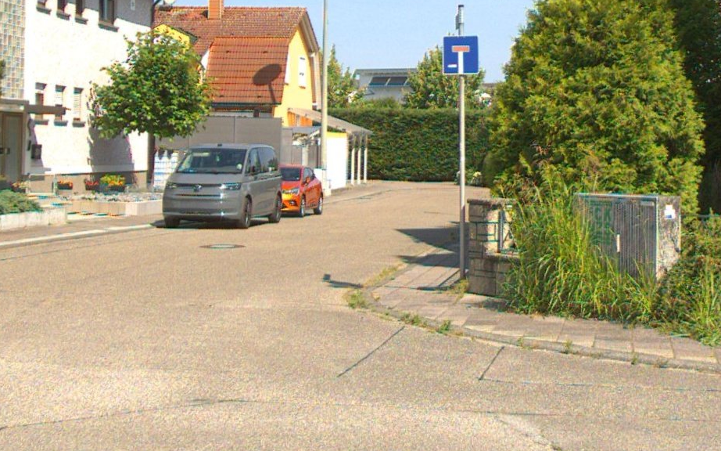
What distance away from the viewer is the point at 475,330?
11321mm

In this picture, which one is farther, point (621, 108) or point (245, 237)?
point (245, 237)

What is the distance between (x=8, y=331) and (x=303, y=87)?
54923 mm

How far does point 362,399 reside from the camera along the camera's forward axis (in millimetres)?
8105

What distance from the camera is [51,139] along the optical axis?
34258 mm

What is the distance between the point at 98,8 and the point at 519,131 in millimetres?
22364

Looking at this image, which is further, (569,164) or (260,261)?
(260,261)

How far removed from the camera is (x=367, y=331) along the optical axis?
37.0 ft

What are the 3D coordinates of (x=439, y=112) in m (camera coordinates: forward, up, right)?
(75.35, 6.46, 4.73)

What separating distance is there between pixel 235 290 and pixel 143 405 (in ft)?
22.3

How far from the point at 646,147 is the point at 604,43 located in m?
1.50

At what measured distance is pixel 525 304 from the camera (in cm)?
1230

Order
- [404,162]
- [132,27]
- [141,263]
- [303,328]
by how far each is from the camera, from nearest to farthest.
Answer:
[303,328]
[141,263]
[132,27]
[404,162]

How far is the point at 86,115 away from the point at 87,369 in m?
28.3

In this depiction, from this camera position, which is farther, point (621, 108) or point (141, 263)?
point (141, 263)

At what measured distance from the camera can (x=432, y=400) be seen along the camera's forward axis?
8003 mm

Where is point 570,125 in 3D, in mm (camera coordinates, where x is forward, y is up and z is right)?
(16968, 1280, 2847)

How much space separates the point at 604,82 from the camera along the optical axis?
55.6 ft

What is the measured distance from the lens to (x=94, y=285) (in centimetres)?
1498

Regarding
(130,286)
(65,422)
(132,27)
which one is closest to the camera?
(65,422)

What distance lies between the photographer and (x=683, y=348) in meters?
9.90

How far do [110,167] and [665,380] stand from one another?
31.5m

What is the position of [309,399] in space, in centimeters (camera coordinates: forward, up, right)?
(817, -105, -32)
